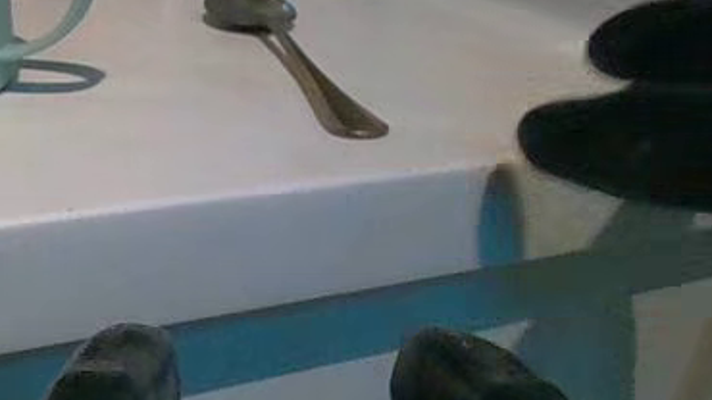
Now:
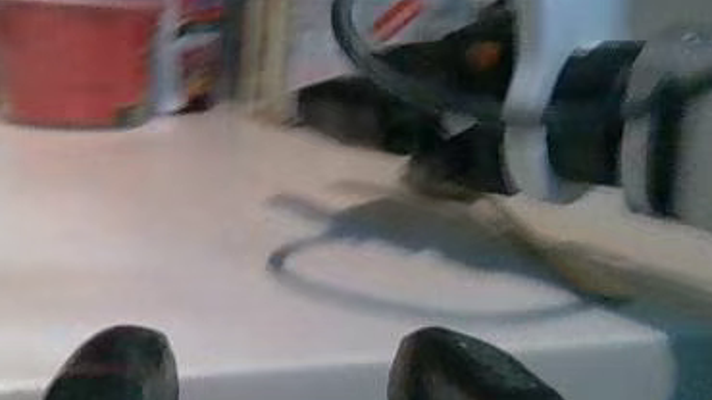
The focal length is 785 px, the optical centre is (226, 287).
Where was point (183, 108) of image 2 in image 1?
out of view
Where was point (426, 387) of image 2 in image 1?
on the gripper
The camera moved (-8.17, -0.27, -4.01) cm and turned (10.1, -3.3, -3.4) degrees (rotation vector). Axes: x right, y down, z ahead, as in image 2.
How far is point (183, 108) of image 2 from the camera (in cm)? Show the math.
In image 1: out of view, so can't triangulate
Estimated depth ≈ 63.4 cm
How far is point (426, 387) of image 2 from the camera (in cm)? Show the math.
In image 1: it moves with the camera, so can't triangulate
Estimated depth ≈ 9.0 cm
